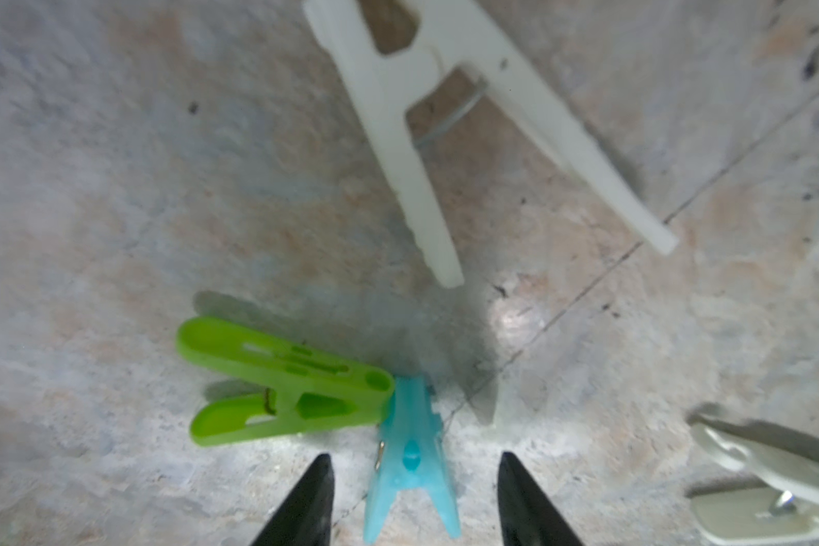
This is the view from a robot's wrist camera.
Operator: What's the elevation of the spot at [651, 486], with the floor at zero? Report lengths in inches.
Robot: 0.0 inches
